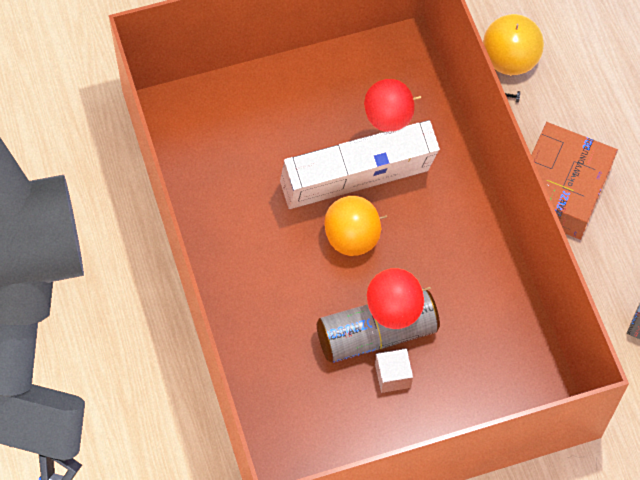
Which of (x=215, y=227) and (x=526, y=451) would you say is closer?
(x=526, y=451)

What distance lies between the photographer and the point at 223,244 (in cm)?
192.9

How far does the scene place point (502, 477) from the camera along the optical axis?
5.939ft

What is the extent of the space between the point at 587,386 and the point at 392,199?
0.333m

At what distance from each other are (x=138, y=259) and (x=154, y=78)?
0.787ft

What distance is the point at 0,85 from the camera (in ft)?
6.646

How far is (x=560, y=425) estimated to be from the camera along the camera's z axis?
1.736 m

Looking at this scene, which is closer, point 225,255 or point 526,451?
point 526,451

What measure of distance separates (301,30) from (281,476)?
0.566 m

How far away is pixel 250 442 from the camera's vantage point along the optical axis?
5.974 feet

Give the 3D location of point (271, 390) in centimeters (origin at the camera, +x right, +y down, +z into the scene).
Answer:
(-5.5, 17.1, 184.9)

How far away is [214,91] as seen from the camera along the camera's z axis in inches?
79.63

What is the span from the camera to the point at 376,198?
1.959 meters

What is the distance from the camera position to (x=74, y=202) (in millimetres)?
1955

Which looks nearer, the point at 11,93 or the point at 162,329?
the point at 162,329

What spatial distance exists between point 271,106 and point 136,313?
1.046 ft

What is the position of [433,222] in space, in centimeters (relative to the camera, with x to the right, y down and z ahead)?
(13.6, -2.1, 194.6)

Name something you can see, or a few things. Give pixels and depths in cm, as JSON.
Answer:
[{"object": "can", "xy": [368, 333], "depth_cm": 182.9}]
